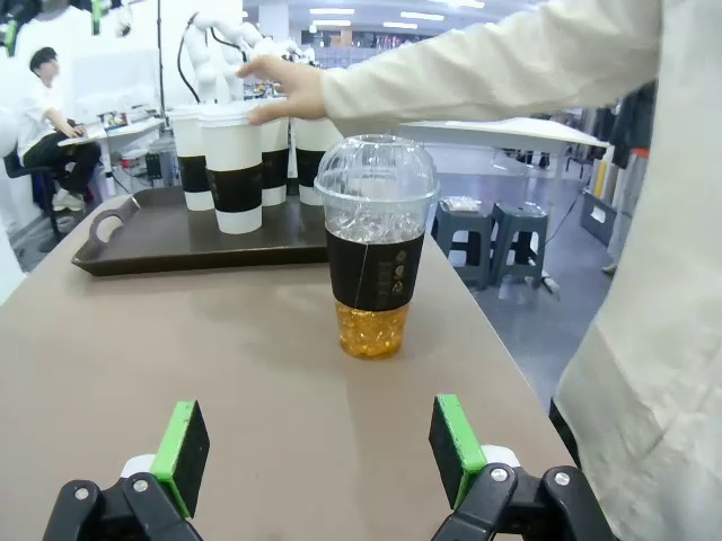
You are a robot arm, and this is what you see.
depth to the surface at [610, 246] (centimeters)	257.2
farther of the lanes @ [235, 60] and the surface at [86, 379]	lanes not found
